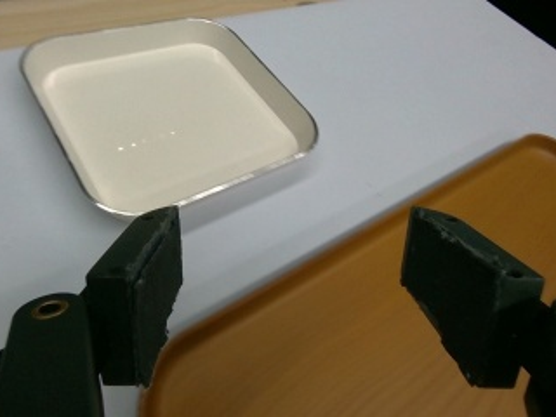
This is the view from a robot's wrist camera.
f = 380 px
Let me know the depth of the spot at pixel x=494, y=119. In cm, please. About 35.5 centimetres.
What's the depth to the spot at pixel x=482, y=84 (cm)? About 38.6 centimetres.
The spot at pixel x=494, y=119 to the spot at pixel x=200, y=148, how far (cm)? Somewhere around 27.6 centimetres.
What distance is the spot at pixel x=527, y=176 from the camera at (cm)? Depth: 31.0 centimetres.
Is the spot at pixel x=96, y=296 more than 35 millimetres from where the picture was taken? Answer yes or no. yes
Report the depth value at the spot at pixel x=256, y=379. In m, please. The depth is 0.171 metres.
